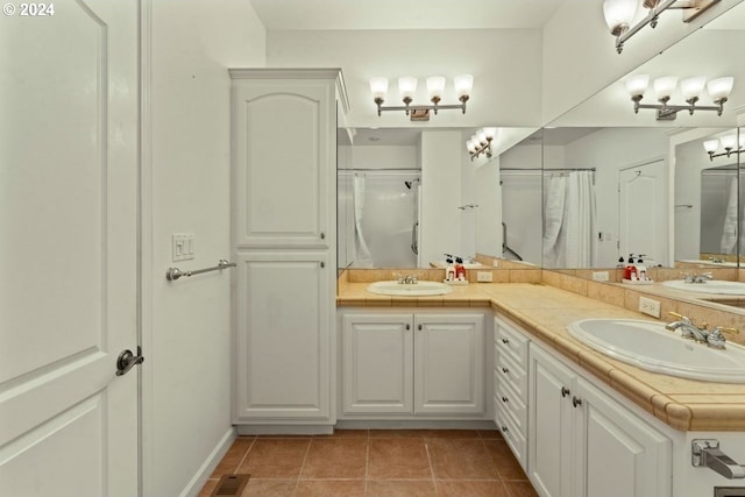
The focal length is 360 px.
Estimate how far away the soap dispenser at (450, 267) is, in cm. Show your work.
Endpoints: (450, 254), (450, 281)
Actual size: about 20.2 cm
Apparent size = 281 - 254 = 27 px
Distance from the camera = focal length * actual size / apparent size = 360 * 20.2 / 27 = 269.3 cm
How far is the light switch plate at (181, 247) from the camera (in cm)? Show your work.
Endpoints: (182, 233), (182, 261)
Actual size: about 11.9 cm
Apparent size = 261 - 233 = 28 px
Distance from the camera = focal length * actual size / apparent size = 360 * 11.9 / 28 = 153.0 cm
